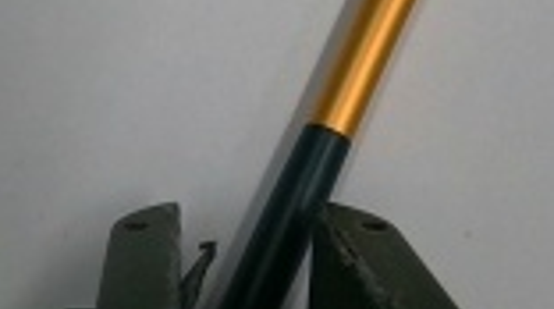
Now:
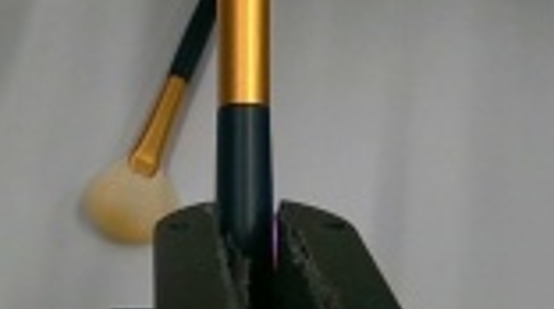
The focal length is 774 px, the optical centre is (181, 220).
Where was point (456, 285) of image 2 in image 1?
out of view
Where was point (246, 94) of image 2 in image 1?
moved
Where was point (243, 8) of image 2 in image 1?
moved
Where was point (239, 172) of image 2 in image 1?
moved
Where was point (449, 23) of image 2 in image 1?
out of view
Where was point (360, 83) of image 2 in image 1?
out of view
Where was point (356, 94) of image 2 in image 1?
out of view
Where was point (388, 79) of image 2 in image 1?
out of view
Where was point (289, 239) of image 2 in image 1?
on the gripper
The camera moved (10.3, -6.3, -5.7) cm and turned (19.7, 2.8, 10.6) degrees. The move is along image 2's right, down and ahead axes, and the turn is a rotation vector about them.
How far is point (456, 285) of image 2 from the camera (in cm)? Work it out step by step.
In image 1: out of view, so can't triangulate
Estimated depth ≈ 21.7 cm
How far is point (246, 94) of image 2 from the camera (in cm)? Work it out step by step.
In image 1: it moved, so can't triangulate
Estimated depth ≈ 9.4 cm
